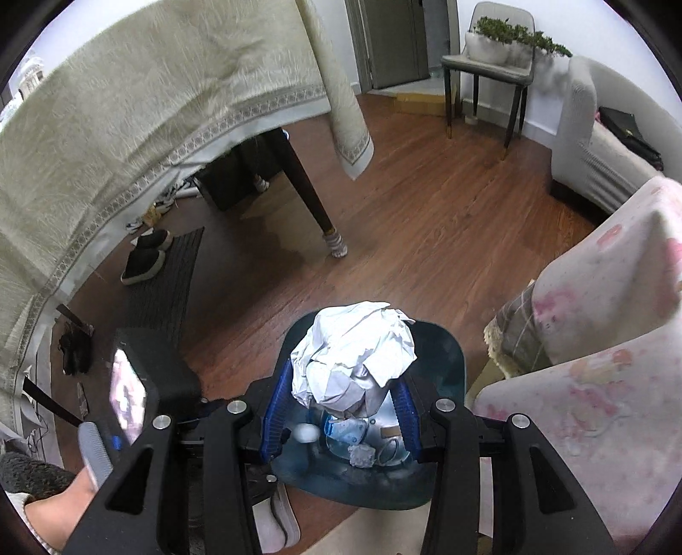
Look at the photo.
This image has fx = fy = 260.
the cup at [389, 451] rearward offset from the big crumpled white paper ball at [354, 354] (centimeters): 35.3
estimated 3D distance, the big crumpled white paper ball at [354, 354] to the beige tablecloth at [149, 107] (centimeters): 35.9
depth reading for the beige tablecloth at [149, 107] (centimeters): 19.7
